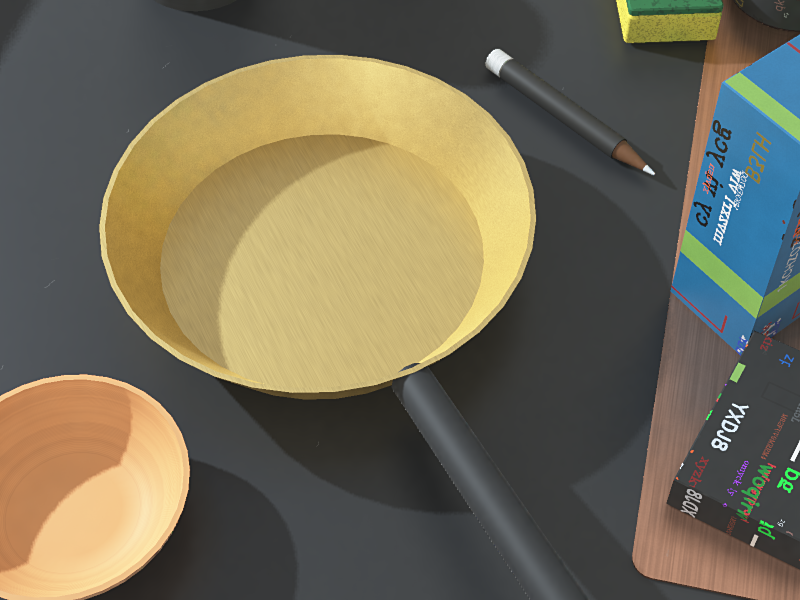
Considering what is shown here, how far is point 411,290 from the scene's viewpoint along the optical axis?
78.7 centimetres

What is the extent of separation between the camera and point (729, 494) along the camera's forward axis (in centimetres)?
68.2

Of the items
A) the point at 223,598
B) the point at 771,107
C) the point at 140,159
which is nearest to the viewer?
the point at 771,107

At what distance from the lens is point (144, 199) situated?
802 millimetres

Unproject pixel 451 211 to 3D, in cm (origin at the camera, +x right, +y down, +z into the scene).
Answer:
(3.0, -5.2, 82.1)

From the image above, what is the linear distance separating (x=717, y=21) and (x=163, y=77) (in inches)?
14.00

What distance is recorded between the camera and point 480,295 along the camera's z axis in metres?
0.778

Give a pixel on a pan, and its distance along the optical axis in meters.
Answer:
(334, 250), 0.805 meters

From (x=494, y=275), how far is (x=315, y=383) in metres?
0.117

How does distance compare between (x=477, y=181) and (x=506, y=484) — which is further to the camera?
(x=477, y=181)

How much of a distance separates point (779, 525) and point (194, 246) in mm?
359

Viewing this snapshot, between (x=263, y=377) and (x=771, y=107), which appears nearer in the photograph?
(x=771, y=107)

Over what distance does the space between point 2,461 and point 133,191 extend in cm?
17.3

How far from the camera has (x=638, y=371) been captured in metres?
0.759

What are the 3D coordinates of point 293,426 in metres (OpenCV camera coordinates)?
(-0.057, 0.067, 0.741)

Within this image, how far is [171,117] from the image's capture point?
81.6cm

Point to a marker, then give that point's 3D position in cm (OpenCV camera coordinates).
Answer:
[564,109], at (10.1, -11.7, 85.5)

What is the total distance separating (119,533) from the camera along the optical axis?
0.701 meters

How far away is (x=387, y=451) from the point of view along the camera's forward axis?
731mm
